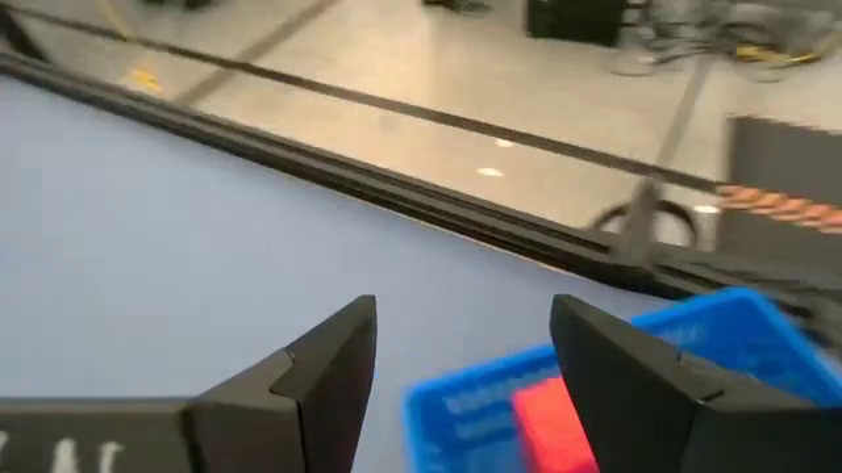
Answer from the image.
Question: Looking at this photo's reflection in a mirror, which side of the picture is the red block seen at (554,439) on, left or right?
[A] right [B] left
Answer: [B] left

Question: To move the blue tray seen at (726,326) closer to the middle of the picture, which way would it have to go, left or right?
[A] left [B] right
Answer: [A] left

